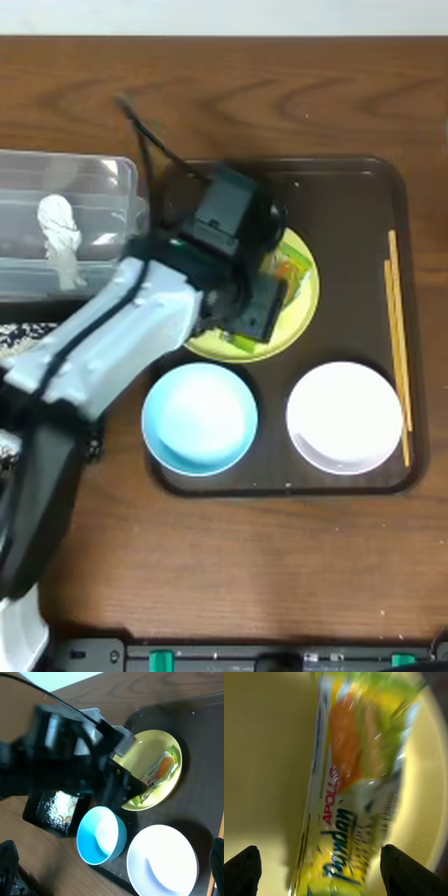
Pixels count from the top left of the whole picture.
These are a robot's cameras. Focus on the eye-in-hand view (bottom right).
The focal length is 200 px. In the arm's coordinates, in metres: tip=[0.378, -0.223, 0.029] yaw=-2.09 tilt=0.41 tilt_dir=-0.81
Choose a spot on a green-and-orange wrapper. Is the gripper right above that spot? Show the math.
Green-and-orange wrapper: at (355, 784)
Spot straight below the gripper: (312, 842)
Gap right in the image: about 0.024 m
Gap up in the image: about 0.033 m
Image right, in the arm's axes = (cos(yaw), sin(yaw)) = (cos(-2.09), sin(-2.09)) = (-0.496, -0.868)
Image up, in the arm's axes = (-sin(yaw), cos(yaw)) = (0.868, -0.496)
Move = gap right * image right + gap up * image up = 0.024 * (-0.496, -0.868) + 0.033 * (0.868, -0.496) = (0.017, -0.037) m
Target = tip + move = (0.378, -0.223) + (0.017, -0.037) = (0.395, -0.260) m
Distance to move = sqrt(0.017^2 + (-0.037)^2) = 0.041 m
Lined up (within 0.02 m)? 0.041 >= 0.02, so no
